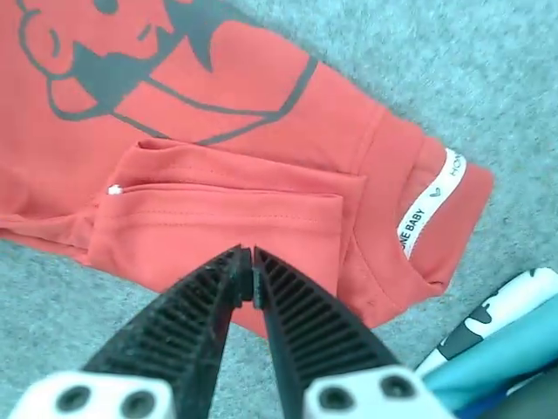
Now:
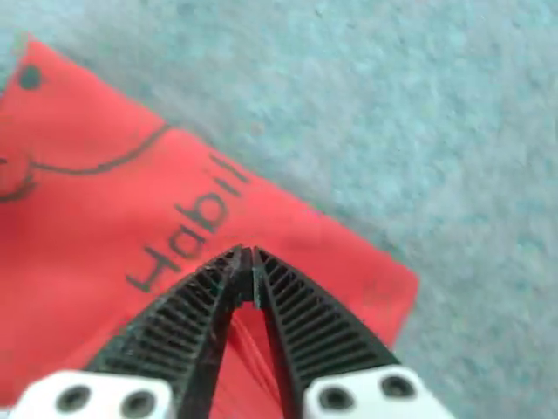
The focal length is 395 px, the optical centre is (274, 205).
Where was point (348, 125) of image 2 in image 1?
out of view
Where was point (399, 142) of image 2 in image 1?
out of view
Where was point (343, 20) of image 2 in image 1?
out of view
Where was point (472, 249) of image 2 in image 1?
[411, 75]
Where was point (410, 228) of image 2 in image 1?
[350, 51]
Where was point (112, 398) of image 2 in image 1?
on the gripper
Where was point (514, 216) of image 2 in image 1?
[458, 40]
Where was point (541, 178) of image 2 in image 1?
[491, 0]
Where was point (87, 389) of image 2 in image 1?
on the gripper
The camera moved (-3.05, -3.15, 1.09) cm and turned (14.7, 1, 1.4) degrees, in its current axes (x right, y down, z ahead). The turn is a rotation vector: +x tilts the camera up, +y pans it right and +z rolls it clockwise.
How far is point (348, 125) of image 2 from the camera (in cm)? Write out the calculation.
Same point in image 1: out of view, so can't triangulate
Depth by eye ≈ 16.9 cm
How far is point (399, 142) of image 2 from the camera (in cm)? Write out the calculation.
Same point in image 1: out of view, so can't triangulate
Depth by eye ≈ 17.0 cm
